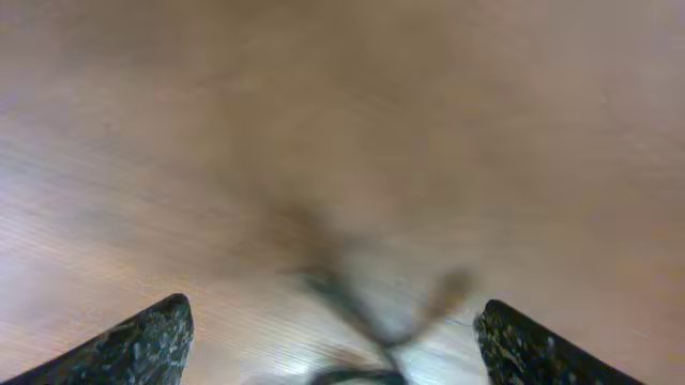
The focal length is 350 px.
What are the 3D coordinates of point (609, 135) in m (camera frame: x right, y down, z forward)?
(0.173, -0.038, 0.224)

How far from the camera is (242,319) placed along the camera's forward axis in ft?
0.604

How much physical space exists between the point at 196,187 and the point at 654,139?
0.291m

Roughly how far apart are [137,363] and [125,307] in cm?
12.3

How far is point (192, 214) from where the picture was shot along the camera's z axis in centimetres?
17.2

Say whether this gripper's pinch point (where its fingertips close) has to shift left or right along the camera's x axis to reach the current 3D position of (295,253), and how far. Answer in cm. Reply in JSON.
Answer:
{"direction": "left", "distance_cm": 2.4}

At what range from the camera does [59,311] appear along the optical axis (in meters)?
0.164

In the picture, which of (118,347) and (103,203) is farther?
(103,203)

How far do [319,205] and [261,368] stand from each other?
0.095 metres

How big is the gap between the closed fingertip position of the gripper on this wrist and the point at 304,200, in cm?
9.6

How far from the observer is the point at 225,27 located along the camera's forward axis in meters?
0.165

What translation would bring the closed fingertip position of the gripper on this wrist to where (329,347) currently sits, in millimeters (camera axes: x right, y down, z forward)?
(-7, 54, 102)

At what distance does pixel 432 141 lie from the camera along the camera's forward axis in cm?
19.6

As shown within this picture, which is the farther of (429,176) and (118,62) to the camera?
(429,176)

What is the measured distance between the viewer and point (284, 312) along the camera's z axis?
0.189 metres

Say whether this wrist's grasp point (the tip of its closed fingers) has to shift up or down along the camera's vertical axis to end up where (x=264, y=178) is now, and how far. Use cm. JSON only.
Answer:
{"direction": "up", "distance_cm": 4.1}

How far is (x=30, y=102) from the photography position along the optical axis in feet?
0.496

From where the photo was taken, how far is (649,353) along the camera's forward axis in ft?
0.837

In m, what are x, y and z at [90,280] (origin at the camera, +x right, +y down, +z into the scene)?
(-0.121, 0.042, 0.165)

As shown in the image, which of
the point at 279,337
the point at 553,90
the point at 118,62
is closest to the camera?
the point at 118,62

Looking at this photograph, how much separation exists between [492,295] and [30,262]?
0.248m

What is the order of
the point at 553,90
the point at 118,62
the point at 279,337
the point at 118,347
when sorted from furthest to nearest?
the point at 553,90 → the point at 279,337 → the point at 118,62 → the point at 118,347

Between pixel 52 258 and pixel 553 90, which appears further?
pixel 553 90

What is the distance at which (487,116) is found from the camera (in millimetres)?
202

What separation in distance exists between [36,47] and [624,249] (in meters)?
0.355

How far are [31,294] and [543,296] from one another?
0.937 ft

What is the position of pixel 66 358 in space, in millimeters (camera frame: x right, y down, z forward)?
(-48, 29, 60)
